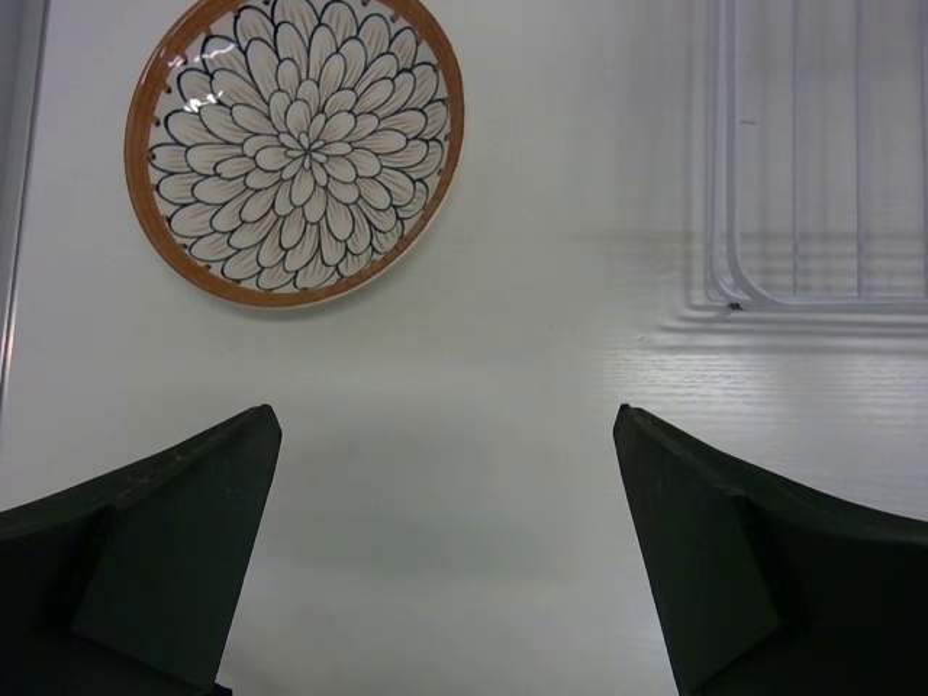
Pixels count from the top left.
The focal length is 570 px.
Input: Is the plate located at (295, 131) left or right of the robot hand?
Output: left
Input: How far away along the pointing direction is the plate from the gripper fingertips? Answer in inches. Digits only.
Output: 9.6
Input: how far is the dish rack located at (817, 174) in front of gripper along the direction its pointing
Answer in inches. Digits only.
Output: 7.4
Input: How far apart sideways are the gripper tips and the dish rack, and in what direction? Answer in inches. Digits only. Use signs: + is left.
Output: -7.8
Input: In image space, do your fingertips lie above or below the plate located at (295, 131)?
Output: below
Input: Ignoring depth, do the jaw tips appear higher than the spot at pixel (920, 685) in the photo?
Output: yes
